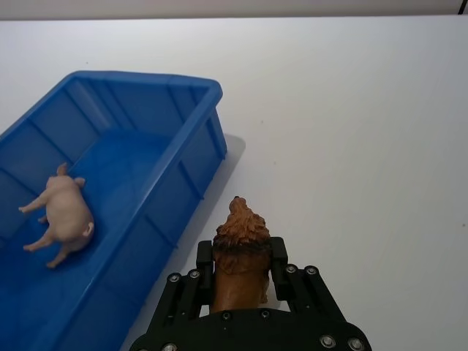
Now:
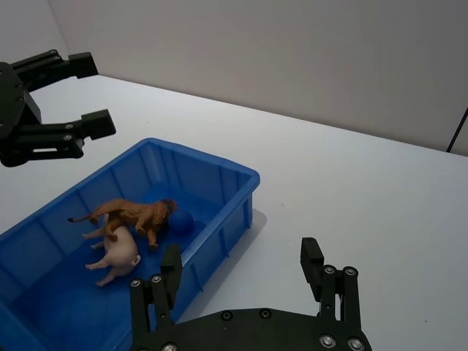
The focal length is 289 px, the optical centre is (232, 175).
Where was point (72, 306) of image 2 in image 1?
[22, 298]
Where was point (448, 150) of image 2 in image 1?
[461, 11]
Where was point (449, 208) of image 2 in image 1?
out of view
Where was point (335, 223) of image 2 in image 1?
[330, 130]
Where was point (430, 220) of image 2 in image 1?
[450, 102]
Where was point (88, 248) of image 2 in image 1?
[35, 223]
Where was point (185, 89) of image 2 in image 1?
[126, 14]
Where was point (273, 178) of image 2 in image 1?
[246, 93]
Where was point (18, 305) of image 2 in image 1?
out of view
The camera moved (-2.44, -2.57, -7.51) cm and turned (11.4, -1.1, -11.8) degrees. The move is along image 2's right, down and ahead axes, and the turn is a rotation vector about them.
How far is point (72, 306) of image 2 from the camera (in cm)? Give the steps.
In image 1: (22, 298)
Lens distortion: small
Without the rotation = (22, 298) rotated by (-11.4, 1.1, 11.8) degrees = (-18, 319)
Shift in x = -18 - 72 = -90 px
Pixels from centre = -18 - 232 = -250 px
Depth = (focal length * move right - pixels from centre * move ahead) / shift = (289 * (-2.44) - (-250) * (-7.51)) / (-90) = (-705.16 - 1877.5) / (-90) = -2582.66 / (-90) = 28.7 cm
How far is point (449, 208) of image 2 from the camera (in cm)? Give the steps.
In image 1: out of view, so can't triangulate
Estimated depth: about 34.7 cm
